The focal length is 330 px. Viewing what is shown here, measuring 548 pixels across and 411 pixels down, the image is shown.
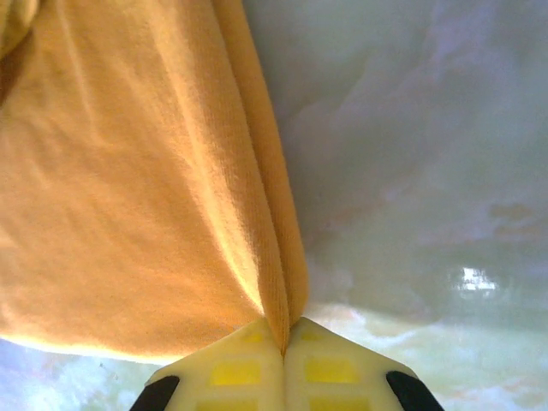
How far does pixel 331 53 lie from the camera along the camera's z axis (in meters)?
0.074

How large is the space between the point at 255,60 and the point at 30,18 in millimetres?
82

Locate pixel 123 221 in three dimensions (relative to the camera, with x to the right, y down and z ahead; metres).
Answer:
(-0.056, 0.006, 0.123)

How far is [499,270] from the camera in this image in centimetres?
7.6

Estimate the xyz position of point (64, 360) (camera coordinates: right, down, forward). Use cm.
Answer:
(-13.7, 9.9, 21.3)

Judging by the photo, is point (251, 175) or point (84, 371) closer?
point (251, 175)

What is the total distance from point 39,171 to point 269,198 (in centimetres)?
10.3

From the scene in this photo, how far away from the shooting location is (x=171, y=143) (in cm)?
10.0

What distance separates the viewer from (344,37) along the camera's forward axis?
71 mm

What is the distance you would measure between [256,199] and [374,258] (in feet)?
0.116

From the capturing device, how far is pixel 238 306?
0.113 m

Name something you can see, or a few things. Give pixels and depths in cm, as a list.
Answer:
- yellow cloth [128, 197]: 11.7 cm

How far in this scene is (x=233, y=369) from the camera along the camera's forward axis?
7.1 cm

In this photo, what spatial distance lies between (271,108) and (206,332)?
0.087m

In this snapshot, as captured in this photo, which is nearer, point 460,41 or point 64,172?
point 460,41

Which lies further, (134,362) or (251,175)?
(134,362)

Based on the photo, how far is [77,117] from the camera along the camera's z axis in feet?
0.375

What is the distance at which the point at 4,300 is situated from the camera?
0.178m
